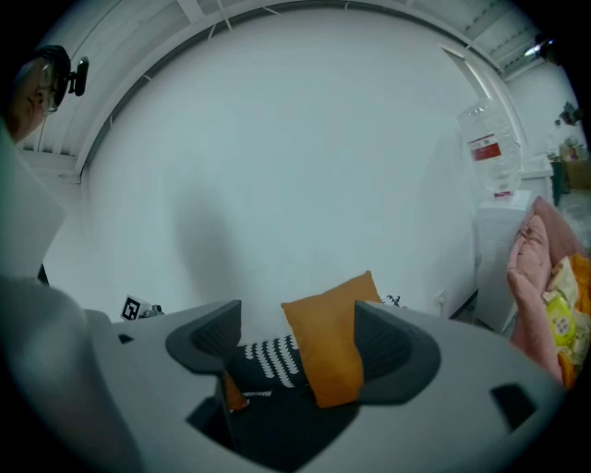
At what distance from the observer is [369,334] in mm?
61

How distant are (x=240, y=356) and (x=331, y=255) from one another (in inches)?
27.87

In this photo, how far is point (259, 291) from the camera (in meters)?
0.567

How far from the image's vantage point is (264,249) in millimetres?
541

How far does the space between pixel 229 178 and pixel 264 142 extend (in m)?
0.199

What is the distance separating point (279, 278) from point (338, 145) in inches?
22.94

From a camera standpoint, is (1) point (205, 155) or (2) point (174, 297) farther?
(2) point (174, 297)

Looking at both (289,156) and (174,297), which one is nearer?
(289,156)

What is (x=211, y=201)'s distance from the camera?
52.0 centimetres

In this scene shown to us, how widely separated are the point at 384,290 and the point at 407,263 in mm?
163

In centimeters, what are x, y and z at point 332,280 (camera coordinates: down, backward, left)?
(18.6, -54.9, -15.1)

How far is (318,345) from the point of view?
424mm

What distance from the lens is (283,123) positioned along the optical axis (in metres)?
0.471

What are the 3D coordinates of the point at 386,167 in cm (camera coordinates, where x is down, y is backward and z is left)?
(-27.6, -48.1, -37.0)

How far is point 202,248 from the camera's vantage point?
550 millimetres

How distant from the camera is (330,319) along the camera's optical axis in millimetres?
454

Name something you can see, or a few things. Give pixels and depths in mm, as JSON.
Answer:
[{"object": "pillow", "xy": [332, 341], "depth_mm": 415}]
